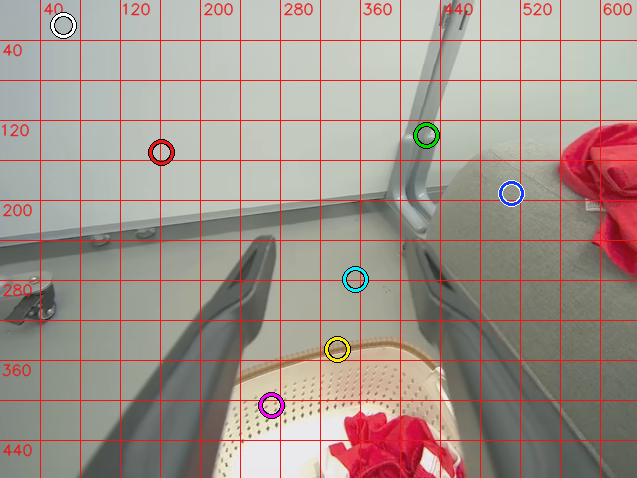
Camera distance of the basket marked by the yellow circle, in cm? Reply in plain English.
The camera's distance to the basket marked by the yellow circle comes out to 40.7 centimeters.
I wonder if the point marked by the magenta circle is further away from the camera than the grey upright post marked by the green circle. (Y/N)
N
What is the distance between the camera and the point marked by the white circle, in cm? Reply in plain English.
The point marked by the white circle appears at a camera distance of 42.8 centimeters.
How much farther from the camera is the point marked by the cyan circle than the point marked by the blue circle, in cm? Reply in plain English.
The camera's distance to the point marked by the cyan circle is greater than its distance to the point marked by the blue circle by 24.5 centimeters.
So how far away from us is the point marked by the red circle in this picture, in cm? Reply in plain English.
The point marked by the red circle is at a depth of 58.7 centimeters.
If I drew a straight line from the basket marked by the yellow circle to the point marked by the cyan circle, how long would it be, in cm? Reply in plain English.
Between the basket marked by the yellow circle and the point marked by the cyan circle, the distance is 30.5 centimeters.
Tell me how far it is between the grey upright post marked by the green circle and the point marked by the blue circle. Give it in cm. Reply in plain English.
distance from the grey upright post marked by the green circle to the point marked by the blue circle is roughly 35.5 centimeters
